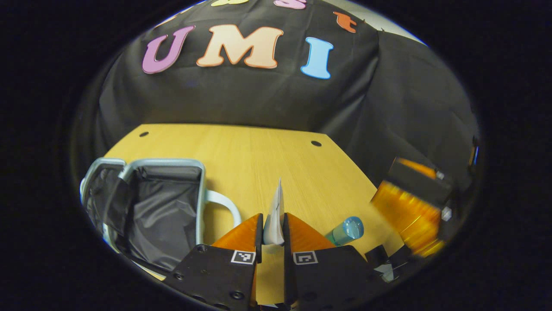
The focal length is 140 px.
* **farther of the surface at (356,237) and the surface at (234,72):** surface at (234,72)
* **the surface at (311,188) camera distance (centimetres):** 37.8
* **the surface at (268,236) camera range (centimetres):** 9.5
* **distance from camera to the surface at (282,171) (centimetres):** 41.9
* **the surface at (212,139) depth value (centimetres):** 49.7
* **the surface at (162,137) z-depth (centimetres):** 43.9
